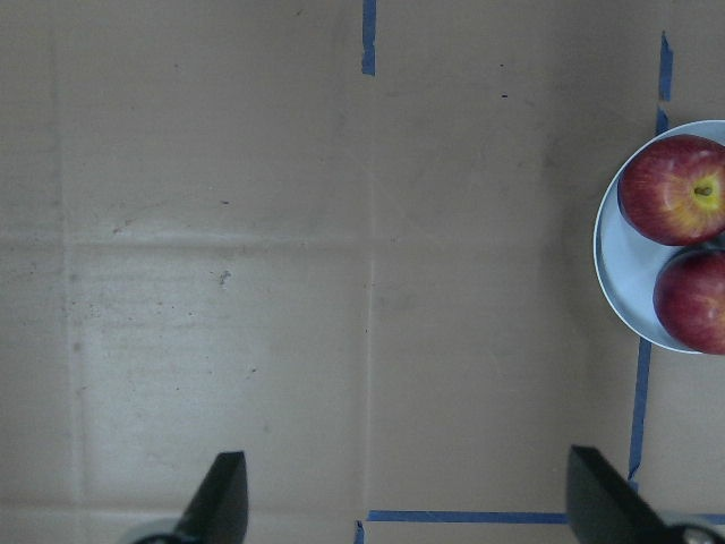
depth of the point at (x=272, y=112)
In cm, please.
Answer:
41.3cm
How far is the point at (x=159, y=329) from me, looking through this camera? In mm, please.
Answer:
435mm
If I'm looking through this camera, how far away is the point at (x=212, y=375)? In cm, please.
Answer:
44.0cm
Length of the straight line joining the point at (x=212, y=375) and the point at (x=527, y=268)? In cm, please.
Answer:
27.5cm
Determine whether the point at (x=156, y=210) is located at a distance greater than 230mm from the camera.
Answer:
yes
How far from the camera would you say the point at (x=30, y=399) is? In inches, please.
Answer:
17.4in
